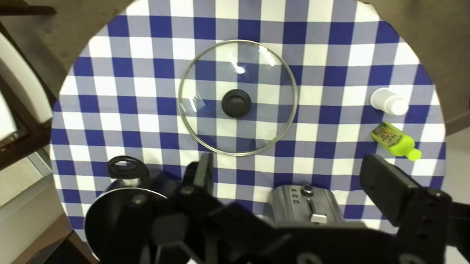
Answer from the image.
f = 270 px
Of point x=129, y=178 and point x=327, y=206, point x=129, y=178 is higher.
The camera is 562 millimeters above the table.
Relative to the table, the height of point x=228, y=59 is 0 millimeters.
